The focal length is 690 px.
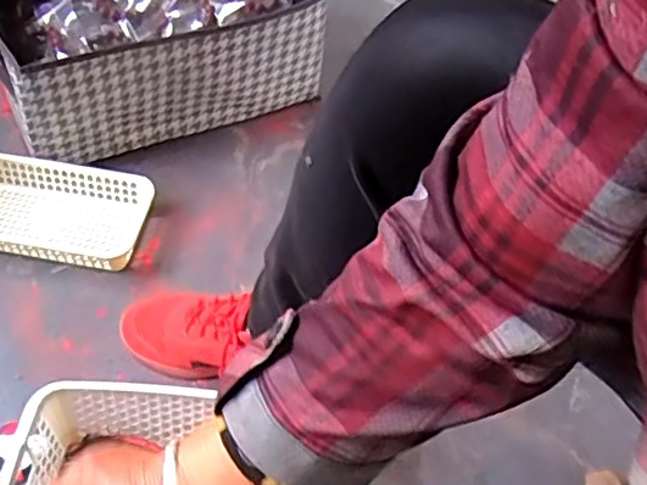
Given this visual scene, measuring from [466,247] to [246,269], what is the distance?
557 mm

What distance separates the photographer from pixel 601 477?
699 mm

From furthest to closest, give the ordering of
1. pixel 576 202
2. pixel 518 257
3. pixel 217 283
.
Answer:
pixel 217 283 → pixel 518 257 → pixel 576 202

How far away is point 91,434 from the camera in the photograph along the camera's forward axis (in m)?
0.657

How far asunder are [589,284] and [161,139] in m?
0.750

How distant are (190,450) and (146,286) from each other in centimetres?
41.6

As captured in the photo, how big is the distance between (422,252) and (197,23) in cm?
71.3

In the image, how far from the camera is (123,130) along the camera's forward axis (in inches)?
34.69

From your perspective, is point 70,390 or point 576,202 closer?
point 576,202

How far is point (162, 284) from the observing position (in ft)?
2.630

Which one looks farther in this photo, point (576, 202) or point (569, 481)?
point (569, 481)

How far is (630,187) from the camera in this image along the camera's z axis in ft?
0.811

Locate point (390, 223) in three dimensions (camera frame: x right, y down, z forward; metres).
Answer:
(0.033, -0.010, 0.358)

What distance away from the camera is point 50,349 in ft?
2.421

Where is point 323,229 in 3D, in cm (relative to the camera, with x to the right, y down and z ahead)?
(-0.1, -1.0, 51.2)

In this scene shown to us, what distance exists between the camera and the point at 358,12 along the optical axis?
47.88 inches

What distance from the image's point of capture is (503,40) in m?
0.386

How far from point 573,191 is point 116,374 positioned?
589mm

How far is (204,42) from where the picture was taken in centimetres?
81.5

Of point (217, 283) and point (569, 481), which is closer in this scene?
point (569, 481)

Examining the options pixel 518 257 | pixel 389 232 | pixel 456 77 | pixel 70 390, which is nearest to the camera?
pixel 518 257

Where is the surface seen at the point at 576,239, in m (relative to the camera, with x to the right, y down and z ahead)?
(0.094, -0.002, 0.275)

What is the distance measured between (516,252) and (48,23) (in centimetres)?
78.9
